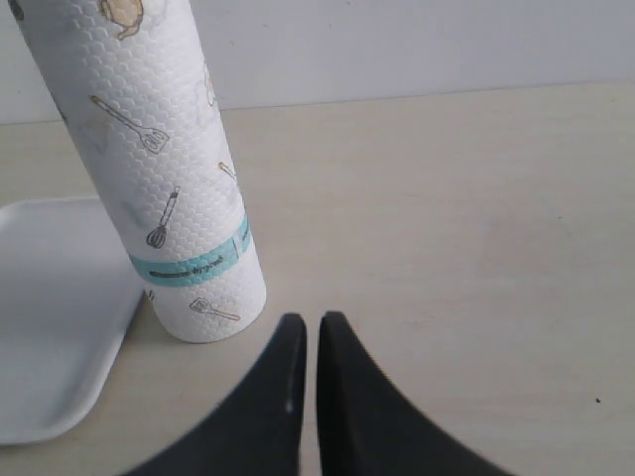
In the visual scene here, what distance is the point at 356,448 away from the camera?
0.213 ft

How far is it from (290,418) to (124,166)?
0.702 ft

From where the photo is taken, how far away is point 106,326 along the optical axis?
365mm

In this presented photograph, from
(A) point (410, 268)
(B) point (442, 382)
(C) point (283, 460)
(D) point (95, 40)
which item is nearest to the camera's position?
(C) point (283, 460)

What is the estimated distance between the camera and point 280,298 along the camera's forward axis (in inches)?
14.68

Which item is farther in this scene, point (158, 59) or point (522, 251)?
point (522, 251)

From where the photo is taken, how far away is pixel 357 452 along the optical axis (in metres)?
0.064

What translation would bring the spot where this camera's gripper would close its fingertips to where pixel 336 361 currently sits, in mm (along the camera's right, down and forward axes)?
(4, -5, -28)

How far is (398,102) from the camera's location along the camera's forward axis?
64.9cm

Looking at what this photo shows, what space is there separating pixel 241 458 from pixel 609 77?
0.727 meters

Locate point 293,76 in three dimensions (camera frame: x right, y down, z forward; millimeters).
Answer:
(-30, -187, 652)

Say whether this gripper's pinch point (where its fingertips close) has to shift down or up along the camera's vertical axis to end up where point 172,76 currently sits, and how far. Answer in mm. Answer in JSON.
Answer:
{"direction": "up", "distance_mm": 101}

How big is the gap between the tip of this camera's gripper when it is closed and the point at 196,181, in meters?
0.177

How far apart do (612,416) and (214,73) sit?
0.569m

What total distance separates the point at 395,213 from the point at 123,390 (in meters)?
0.262

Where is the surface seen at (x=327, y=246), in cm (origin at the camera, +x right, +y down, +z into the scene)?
(1.0, 2.5, 41.9)

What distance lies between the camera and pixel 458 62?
24.90 inches

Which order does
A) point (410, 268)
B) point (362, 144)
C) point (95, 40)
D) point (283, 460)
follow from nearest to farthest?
point (283, 460)
point (95, 40)
point (410, 268)
point (362, 144)

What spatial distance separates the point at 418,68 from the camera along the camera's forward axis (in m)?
0.639

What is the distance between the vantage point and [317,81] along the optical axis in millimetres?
655

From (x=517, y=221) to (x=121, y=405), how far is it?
335 mm

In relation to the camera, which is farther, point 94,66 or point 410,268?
point 410,268

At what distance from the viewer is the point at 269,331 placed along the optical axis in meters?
0.348

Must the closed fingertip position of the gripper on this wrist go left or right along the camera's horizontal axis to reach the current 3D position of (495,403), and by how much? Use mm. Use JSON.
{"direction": "right", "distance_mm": 105}

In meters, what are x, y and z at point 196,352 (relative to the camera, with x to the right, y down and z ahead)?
(-0.082, 0.093, 0.339)

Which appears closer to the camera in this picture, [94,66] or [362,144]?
[94,66]

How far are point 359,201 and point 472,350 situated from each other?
0.191 metres
